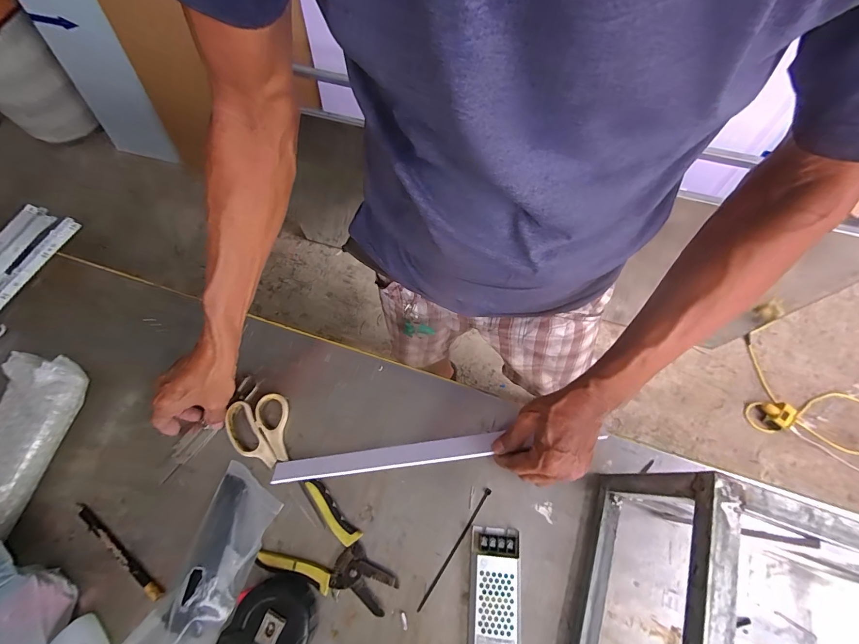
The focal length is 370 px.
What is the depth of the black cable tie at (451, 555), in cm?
42.6
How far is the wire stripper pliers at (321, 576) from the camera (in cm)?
42.0
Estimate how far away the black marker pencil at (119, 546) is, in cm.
43.1
